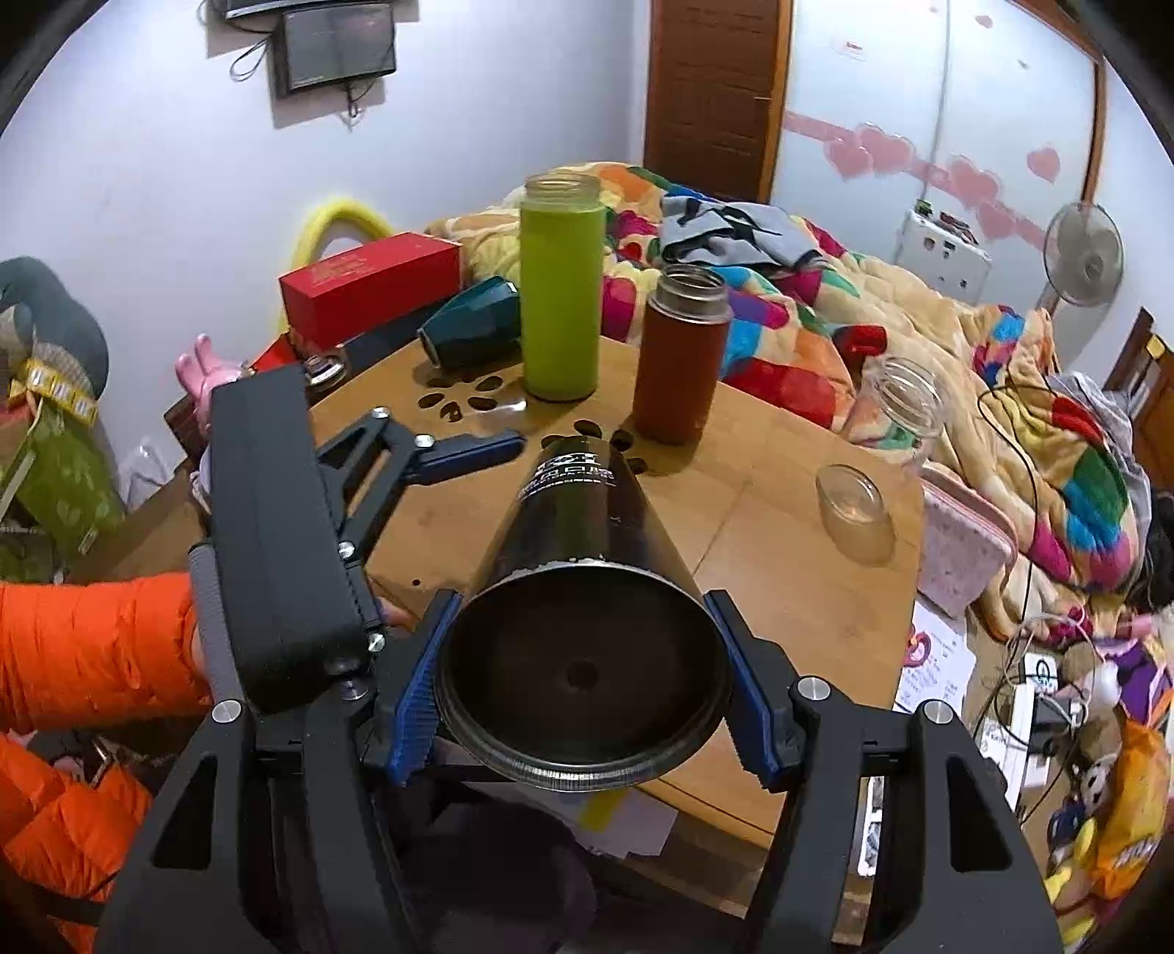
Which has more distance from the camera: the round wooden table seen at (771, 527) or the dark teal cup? dark teal cup
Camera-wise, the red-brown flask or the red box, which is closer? red-brown flask
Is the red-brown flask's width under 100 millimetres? yes
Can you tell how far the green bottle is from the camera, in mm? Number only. 305
